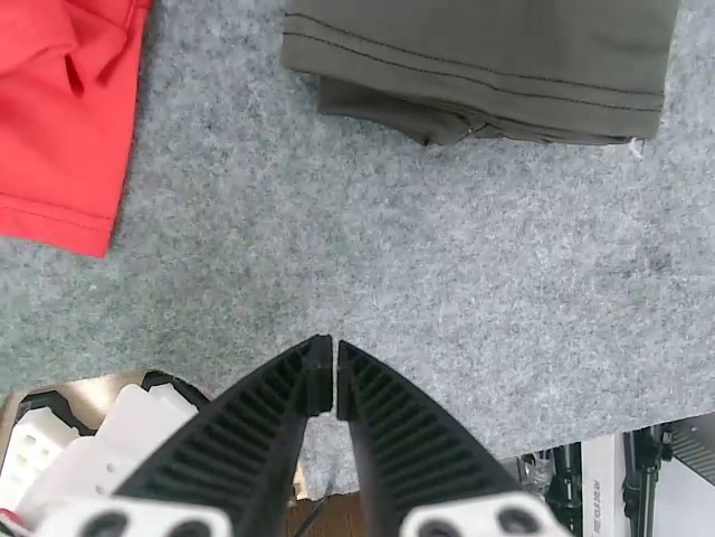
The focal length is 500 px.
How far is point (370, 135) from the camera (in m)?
0.228
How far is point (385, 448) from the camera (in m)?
0.095
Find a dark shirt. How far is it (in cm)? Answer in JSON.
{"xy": [482, 57], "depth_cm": 20.4}
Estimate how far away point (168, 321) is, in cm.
23.5
